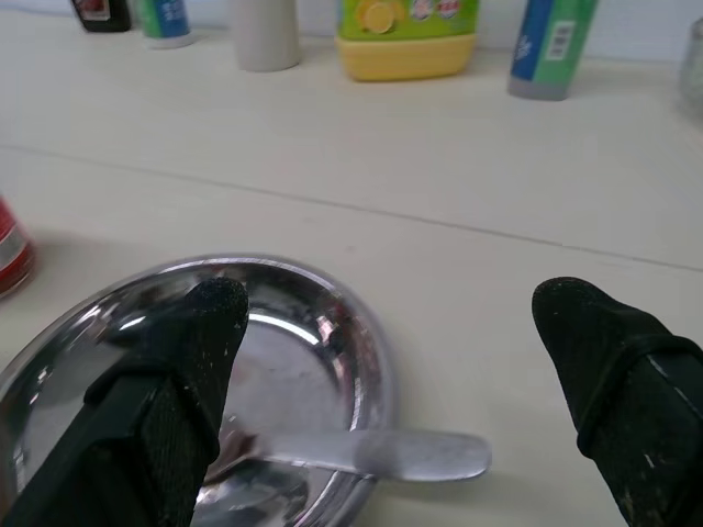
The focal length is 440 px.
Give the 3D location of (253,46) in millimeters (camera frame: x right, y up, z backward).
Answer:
(-99, 234, -463)

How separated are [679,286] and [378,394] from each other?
7.32 inches

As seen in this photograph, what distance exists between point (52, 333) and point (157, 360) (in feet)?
0.499

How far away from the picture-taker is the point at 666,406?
61 millimetres

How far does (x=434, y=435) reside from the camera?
5.84 inches

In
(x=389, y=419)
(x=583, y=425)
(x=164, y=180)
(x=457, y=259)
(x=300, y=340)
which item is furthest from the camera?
(x=164, y=180)

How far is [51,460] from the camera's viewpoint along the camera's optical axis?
0.054 meters

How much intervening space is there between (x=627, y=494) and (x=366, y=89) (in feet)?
1.482

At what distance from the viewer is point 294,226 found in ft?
0.892

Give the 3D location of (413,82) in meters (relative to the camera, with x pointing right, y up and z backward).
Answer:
(0.074, 0.199, -0.472)

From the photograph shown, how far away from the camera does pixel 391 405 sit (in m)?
0.156

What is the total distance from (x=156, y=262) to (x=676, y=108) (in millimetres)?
476

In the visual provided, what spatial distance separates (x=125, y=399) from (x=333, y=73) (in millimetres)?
502

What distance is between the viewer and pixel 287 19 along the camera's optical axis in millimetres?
468

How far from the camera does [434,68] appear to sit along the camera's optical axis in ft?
1.505

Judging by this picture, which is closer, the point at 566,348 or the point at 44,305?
the point at 566,348

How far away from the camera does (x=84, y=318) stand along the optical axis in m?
0.189

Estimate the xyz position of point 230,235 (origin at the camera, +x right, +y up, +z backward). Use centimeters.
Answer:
(-7.0, 1.8, -26.4)

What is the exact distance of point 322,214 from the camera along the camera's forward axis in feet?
0.925

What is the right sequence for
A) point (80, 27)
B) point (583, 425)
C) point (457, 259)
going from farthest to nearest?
point (80, 27) > point (457, 259) > point (583, 425)

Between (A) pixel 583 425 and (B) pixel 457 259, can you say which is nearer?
(A) pixel 583 425

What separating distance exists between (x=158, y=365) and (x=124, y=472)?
15mm

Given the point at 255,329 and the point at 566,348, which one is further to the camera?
the point at 255,329
